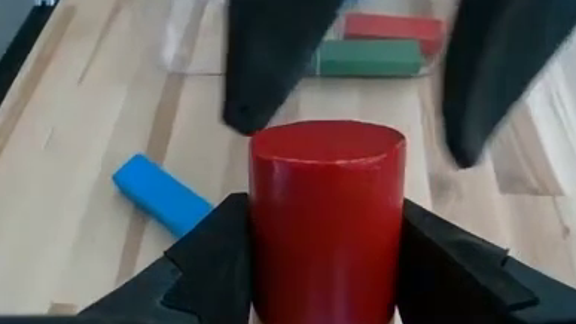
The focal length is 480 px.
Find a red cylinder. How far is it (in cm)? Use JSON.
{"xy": [325, 162], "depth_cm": 7.7}
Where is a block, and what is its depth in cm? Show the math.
Location: (170, 202)
Edges: (145, 213), (174, 176)
Apparent size = √((174 − 145)² + (213 − 176)²) = 47 px
Real size ≈ 2.8 cm
Distance from the camera = focal length × real size / apparent size = 480 × 2.8 / 47 = 28.6 cm
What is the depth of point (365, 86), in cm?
36.3
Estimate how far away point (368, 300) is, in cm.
8.4
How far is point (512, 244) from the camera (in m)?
0.282
